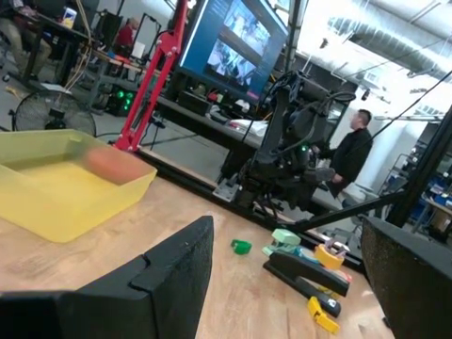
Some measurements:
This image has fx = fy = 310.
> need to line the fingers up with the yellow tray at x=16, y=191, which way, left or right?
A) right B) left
B
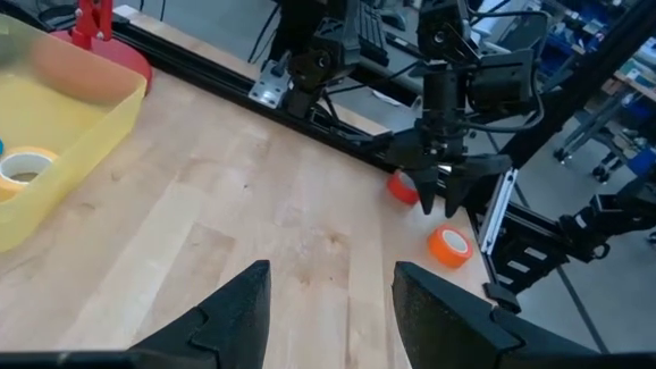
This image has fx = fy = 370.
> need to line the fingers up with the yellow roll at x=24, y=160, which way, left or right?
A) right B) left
B
